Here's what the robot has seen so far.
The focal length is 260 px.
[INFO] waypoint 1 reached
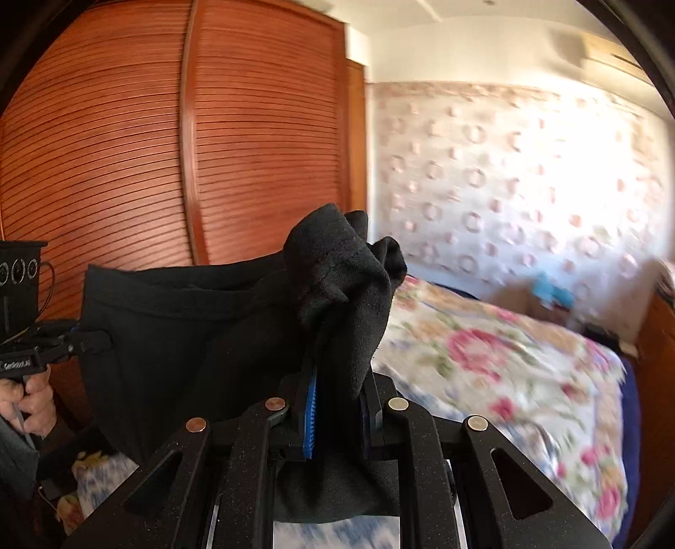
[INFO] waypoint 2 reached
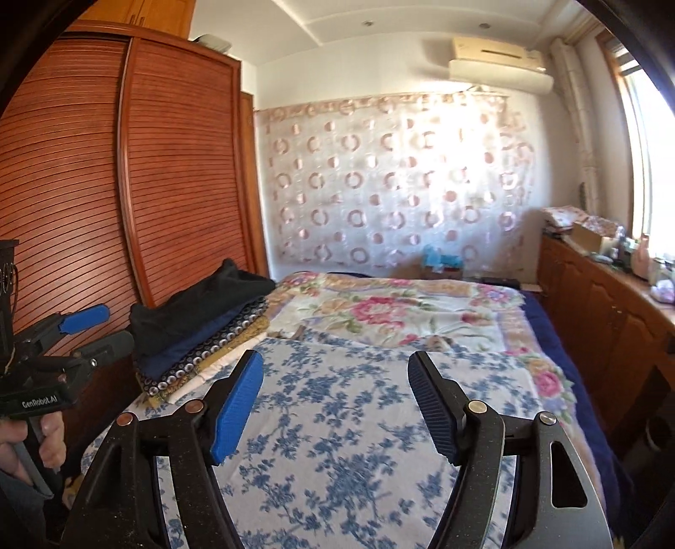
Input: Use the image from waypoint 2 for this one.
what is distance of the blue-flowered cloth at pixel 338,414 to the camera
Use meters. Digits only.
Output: 0.310
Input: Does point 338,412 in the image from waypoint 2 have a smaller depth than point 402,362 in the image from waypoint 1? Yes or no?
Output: yes
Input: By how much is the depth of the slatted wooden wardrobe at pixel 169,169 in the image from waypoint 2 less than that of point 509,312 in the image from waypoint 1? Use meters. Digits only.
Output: 0.352
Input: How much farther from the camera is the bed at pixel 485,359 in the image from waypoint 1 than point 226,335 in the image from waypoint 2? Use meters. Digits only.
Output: 0.434
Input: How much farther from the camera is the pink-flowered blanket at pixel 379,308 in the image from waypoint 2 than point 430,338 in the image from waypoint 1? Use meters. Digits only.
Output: 0.255
